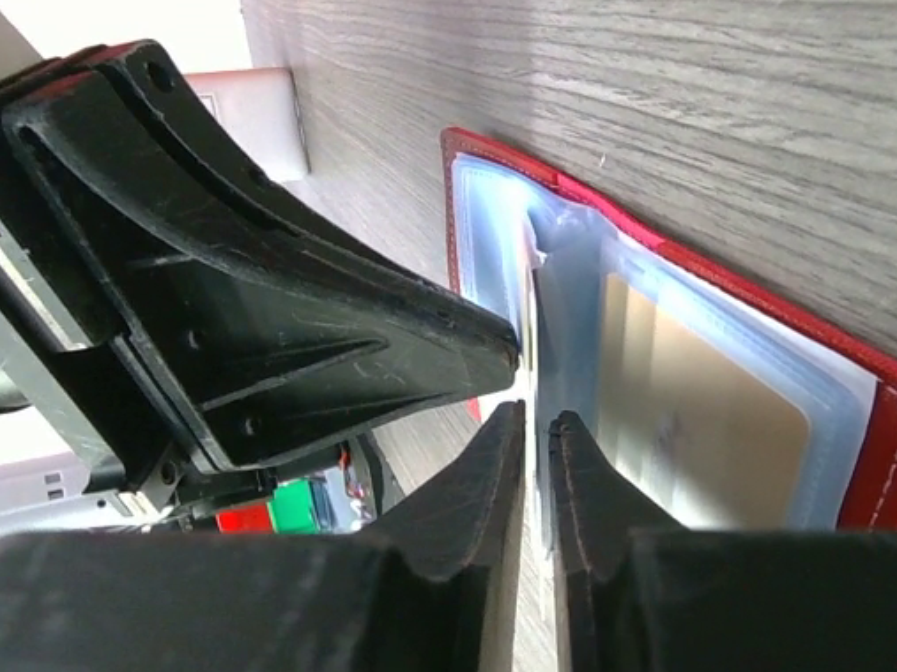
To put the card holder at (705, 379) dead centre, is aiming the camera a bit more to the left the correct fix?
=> No.
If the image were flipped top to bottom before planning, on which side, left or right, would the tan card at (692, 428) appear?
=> Right.
